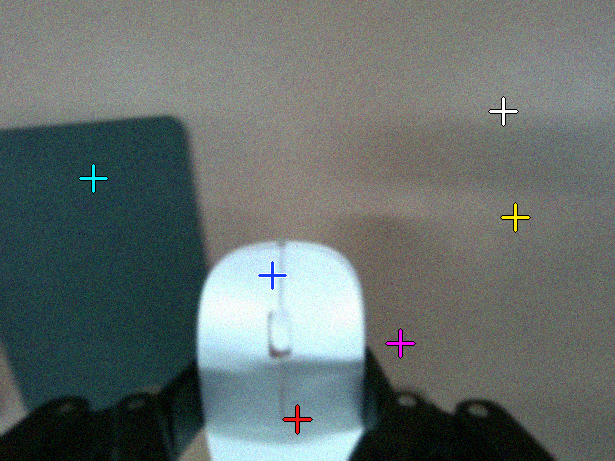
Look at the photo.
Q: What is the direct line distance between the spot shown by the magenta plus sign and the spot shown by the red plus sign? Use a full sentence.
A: The segment joining the spot shown by the magenta plus sign and the spot shown by the red plus sign has a length of 11 cm.
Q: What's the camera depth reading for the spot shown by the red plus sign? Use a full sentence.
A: The depth of the spot shown by the red plus sign is 13 cm.
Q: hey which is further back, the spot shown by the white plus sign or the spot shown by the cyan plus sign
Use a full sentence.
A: From the camera's viewpoint, the farther of the spot shown by the white plus sign and the spot shown by the cyan plus sign is the spot shown by the cyan plus sign.
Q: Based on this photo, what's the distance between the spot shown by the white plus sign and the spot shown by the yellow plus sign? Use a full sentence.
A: The straight-line distance between the spot shown by the white plus sign and the spot shown by the yellow plus sign is 6 cm.
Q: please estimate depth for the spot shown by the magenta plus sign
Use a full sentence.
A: From the viewpoint of this photo, the spot shown by the magenta plus sign is 23 cm away.
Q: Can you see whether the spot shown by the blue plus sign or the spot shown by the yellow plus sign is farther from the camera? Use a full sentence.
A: Between the spot shown by the blue plus sign and the spot shown by the yellow plus sign, the greater distance from the camera belongs to the spot shown by the yellow plus sign.
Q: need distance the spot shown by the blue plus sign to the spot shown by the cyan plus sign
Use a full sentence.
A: distance from the spot shown by the blue plus sign to the spot shown by the cyan plus sign is roughly 15 cm
